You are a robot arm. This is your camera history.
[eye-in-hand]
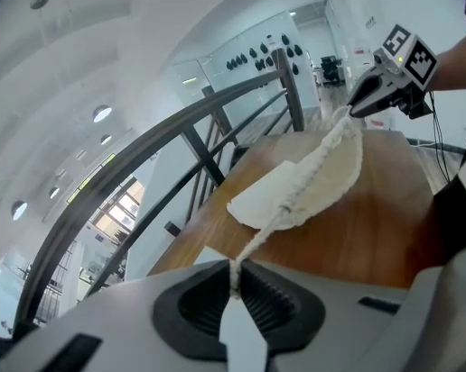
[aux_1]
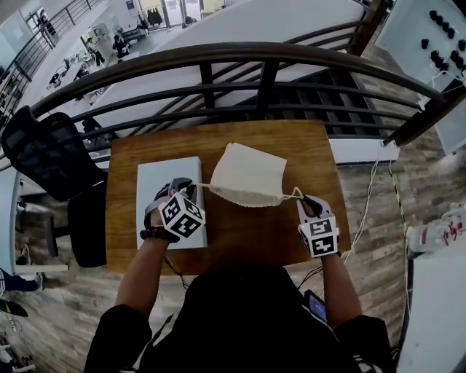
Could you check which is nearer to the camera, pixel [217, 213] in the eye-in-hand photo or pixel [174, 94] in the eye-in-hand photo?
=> pixel [217, 213] in the eye-in-hand photo
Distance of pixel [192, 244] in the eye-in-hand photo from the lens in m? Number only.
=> 0.34
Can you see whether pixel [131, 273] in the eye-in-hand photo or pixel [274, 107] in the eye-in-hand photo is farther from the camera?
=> pixel [274, 107] in the eye-in-hand photo
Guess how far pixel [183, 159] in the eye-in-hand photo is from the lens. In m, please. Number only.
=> 2.09
